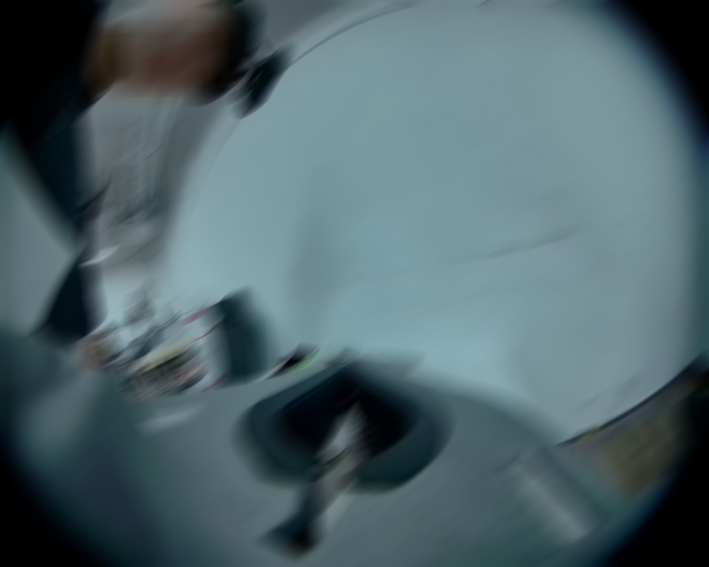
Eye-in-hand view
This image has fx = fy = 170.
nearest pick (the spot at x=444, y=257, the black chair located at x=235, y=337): the spot at x=444, y=257
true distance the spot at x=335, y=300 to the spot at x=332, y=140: 56 cm
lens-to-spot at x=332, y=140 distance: 45 cm
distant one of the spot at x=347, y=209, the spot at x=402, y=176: the spot at x=347, y=209
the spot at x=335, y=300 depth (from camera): 60 cm
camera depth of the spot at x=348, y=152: 45 cm
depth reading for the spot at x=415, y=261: 45 cm
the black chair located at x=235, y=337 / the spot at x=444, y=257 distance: 113 cm
